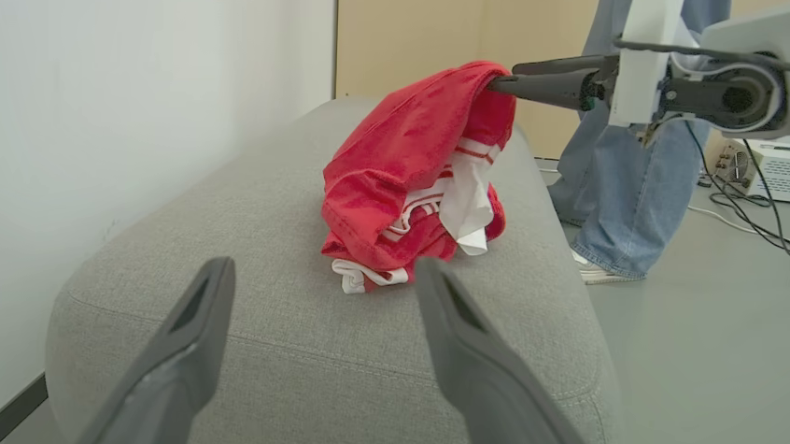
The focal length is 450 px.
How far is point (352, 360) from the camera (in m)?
0.40
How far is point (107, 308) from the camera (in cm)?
46.0
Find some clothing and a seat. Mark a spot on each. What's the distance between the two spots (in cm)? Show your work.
Clothing: at (409, 163), depth ~ 41.4 cm
Seat: at (334, 368), depth ~ 39.5 cm
Difference in the image plane ~ 19.5 cm
Depth difference = 41.4 - 39.5 = 1.9 cm
Total distance = sqrt(difference in the image plane**2 + depth difference**2) = sqrt(19.5**2 + 1.9**2) = 19.6 cm
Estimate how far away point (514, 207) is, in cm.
62.8
